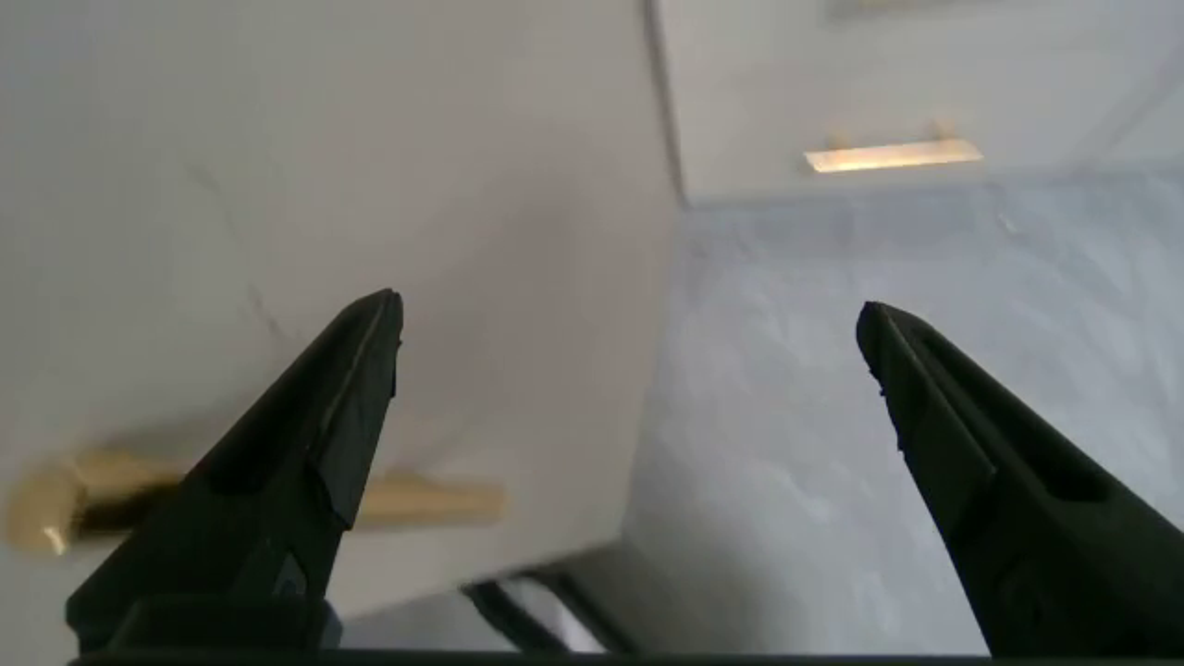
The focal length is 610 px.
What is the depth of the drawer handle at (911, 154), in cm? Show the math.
Physical size ≈ 14.4 cm
Edges: (809, 164), (977, 148)
Size in pixels = sqrt((977 - 809)^2 + (164 - 148)^2) = 169 px
Depth = focal length * physical size / size in pixels = 610 * 14.4 / 169 = 52.0 cm
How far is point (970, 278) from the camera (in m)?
0.720
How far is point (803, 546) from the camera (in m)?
0.687
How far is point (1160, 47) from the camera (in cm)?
41.4
